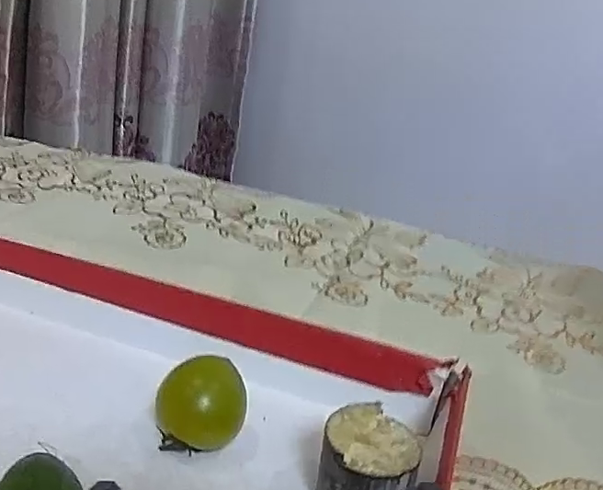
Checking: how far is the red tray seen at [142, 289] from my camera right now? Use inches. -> Roughly 12.0 in
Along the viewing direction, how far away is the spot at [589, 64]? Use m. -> Roughly 0.916 m
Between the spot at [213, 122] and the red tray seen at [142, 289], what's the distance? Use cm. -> Roughly 96.2 cm
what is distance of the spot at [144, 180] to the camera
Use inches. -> Roughly 20.0 in
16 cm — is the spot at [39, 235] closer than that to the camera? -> No
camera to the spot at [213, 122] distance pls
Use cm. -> Roughly 123.2 cm
